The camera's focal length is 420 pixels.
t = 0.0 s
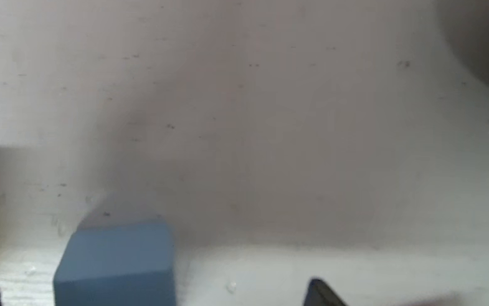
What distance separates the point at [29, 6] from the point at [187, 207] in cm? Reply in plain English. The distance is about 7.6 cm.
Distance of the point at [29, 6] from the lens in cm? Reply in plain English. Approximately 11.3 cm.
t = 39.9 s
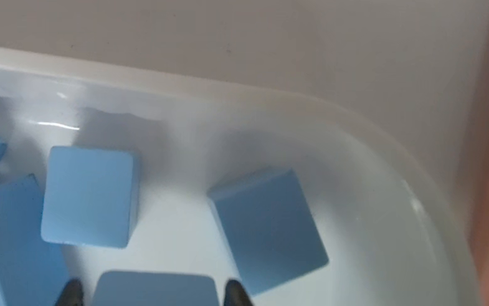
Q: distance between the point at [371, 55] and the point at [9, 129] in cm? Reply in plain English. approx 15.5 cm
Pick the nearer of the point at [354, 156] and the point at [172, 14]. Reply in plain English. The point at [354, 156], I think.
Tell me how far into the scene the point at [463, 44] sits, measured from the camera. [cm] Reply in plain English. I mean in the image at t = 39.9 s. That's 19.7 cm.
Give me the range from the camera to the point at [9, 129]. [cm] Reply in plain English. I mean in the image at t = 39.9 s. About 16.0 cm.
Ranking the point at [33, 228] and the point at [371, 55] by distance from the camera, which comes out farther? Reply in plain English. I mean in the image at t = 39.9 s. Farther: the point at [371, 55]
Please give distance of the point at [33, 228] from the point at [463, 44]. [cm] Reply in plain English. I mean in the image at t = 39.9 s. approx 18.9 cm
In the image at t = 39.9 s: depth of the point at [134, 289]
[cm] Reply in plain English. It's roughly 9.8 cm from the lens.
